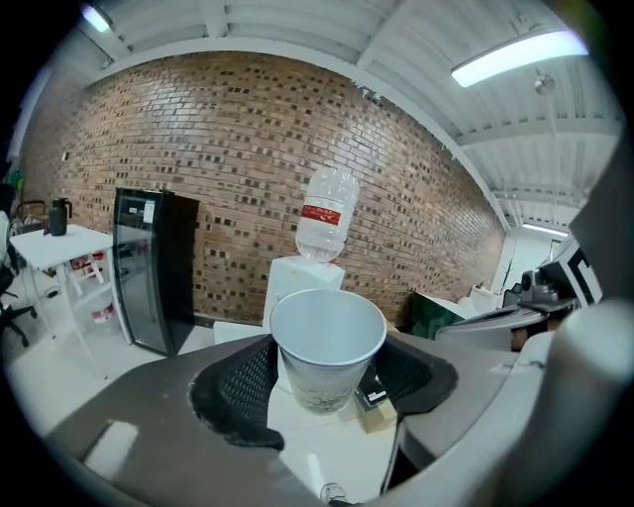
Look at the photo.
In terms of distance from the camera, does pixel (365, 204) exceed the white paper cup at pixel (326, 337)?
Yep.
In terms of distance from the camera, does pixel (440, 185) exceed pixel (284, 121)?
Yep.
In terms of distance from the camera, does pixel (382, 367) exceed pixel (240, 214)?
Nope.
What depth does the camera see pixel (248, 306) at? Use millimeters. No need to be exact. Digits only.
1102
